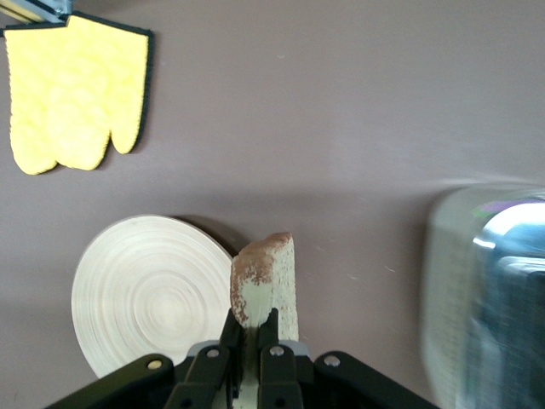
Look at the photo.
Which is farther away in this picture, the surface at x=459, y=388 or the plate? the plate
